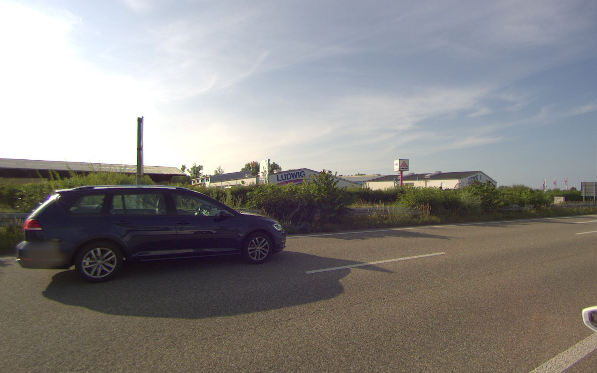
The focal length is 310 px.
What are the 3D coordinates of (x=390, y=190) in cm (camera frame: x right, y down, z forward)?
(1294, 22, 4432)

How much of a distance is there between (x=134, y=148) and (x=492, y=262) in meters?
9.50

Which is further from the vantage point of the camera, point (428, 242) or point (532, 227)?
point (532, 227)

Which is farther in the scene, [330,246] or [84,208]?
[330,246]

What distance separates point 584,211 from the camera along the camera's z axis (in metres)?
21.6

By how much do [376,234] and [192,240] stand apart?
19.7ft

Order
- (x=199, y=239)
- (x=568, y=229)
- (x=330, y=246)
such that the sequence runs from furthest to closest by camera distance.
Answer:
(x=568, y=229), (x=330, y=246), (x=199, y=239)

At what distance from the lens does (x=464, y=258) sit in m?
6.56

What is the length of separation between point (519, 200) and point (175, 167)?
61.4 m

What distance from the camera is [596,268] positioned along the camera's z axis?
19.5 feet

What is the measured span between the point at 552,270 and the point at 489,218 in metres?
11.5

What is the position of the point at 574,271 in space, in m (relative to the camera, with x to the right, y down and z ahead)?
(5.04, 1.47, 5.64)

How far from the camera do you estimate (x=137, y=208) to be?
5060 millimetres

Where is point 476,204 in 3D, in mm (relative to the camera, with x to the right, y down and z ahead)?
(9580, 825, 16666)

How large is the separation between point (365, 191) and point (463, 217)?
2688cm

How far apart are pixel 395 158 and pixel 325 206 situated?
50097 millimetres

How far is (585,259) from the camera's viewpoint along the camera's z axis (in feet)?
22.0

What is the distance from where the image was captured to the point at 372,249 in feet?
24.5

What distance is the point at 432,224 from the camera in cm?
1275

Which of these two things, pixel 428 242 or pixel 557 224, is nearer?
pixel 428 242

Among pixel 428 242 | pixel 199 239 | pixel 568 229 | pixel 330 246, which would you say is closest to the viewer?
pixel 199 239

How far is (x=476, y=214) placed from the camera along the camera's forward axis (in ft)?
52.2

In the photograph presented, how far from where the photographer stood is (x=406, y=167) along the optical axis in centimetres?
5784
